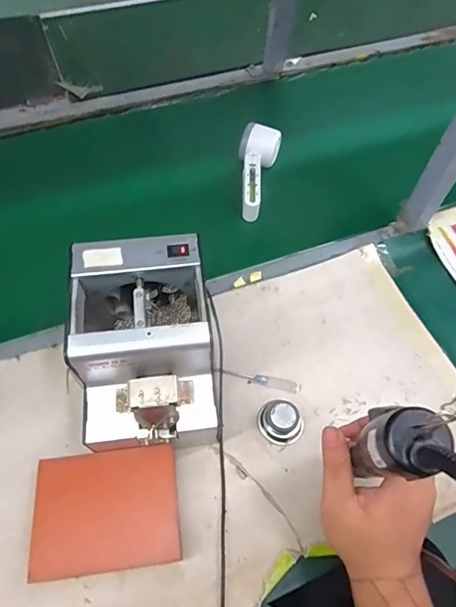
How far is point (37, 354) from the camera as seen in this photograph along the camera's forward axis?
504mm

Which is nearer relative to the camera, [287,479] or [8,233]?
[287,479]

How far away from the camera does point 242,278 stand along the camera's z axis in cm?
56.9

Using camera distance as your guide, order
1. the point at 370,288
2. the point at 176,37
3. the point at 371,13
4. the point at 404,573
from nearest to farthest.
the point at 404,573 < the point at 370,288 < the point at 176,37 < the point at 371,13

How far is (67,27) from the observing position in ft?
3.040

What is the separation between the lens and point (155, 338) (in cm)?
37.1

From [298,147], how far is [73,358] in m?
0.598

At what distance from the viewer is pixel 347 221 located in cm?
75.3

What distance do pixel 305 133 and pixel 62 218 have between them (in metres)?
0.466

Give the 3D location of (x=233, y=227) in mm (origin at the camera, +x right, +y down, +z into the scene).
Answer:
(9, -128, 731)

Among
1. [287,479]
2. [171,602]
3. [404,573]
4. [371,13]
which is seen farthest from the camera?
[371,13]

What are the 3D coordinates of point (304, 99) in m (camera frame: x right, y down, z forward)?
(0.151, -0.404, 0.851)

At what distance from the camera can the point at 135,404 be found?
387mm

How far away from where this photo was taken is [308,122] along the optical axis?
82.2 centimetres

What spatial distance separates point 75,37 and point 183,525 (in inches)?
38.35

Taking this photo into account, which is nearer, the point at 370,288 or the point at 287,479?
the point at 287,479

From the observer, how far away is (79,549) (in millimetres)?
391

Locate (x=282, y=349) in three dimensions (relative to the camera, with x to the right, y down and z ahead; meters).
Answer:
(0.068, 0.058, 0.539)

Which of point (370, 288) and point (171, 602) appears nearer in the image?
point (171, 602)

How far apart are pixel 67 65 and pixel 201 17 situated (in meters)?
0.336

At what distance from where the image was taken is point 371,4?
119.9 cm

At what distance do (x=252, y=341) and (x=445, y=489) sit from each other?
0.863ft
